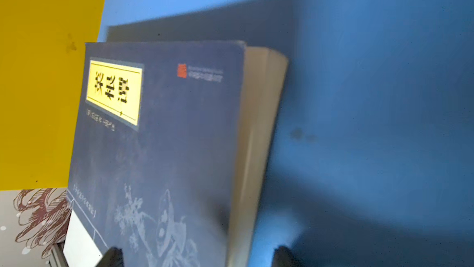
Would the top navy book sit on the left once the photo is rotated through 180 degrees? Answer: no
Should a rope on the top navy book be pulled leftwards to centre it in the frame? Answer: no
